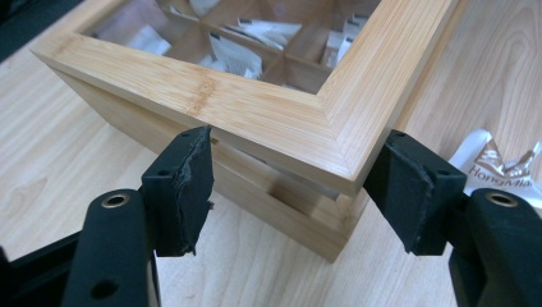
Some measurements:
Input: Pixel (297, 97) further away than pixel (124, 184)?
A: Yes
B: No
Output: B: No
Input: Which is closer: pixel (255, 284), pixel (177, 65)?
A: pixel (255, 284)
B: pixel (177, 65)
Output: B: pixel (177, 65)
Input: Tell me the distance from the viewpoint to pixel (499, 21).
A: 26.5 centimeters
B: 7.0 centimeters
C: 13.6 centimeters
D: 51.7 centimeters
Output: A: 26.5 centimeters
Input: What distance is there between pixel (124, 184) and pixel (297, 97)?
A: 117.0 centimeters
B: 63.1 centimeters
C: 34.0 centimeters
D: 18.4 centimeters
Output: D: 18.4 centimeters
